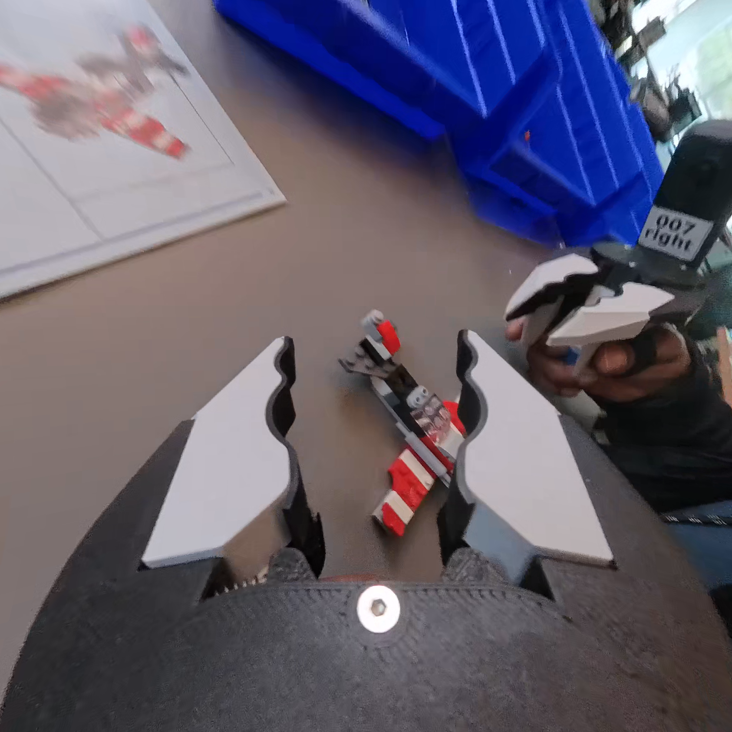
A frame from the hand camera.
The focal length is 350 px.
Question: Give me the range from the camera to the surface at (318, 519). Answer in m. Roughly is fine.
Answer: ~0.16 m

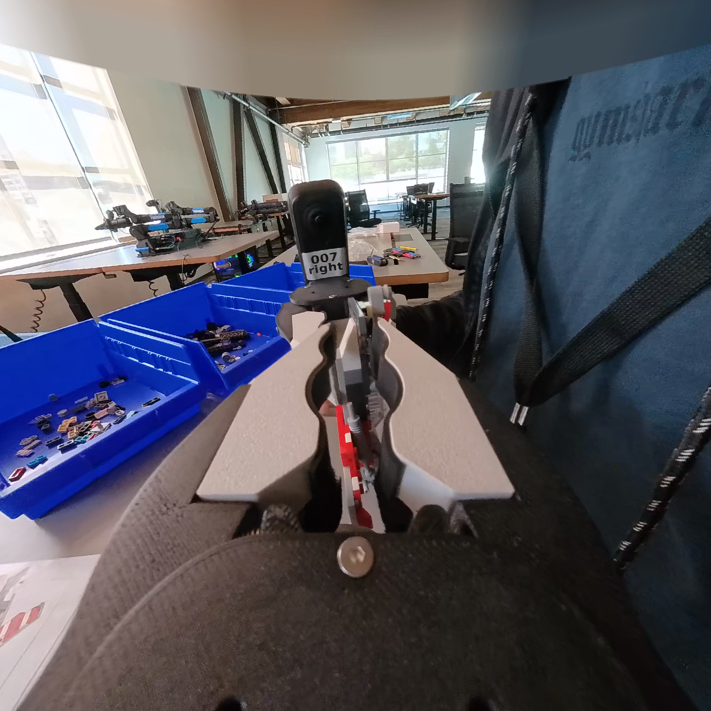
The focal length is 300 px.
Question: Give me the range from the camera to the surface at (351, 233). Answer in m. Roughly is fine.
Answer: ~1.79 m

